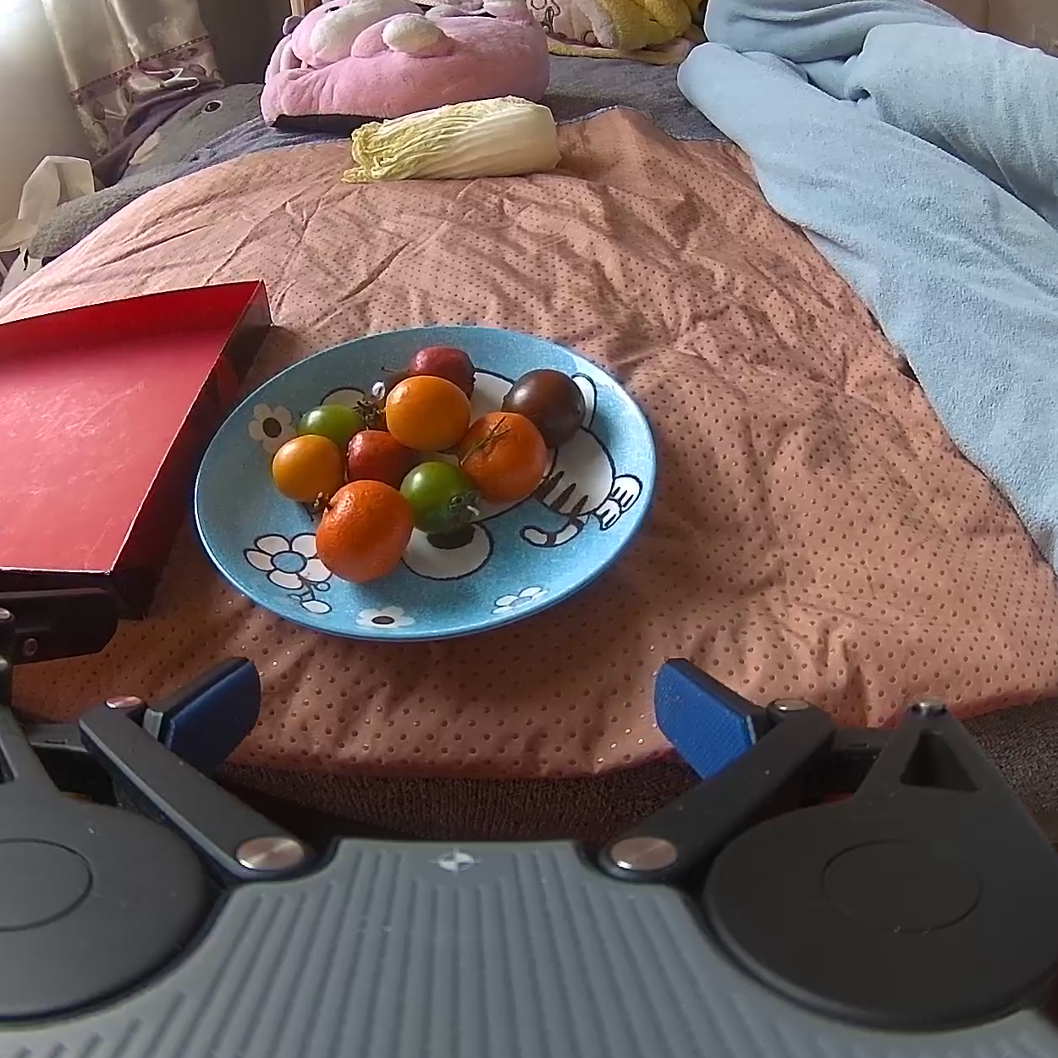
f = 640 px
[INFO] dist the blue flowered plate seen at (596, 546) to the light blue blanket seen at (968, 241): 344 mm.
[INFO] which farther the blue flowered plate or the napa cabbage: The napa cabbage.
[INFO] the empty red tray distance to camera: 339 mm.
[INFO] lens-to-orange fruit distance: 234 mm.
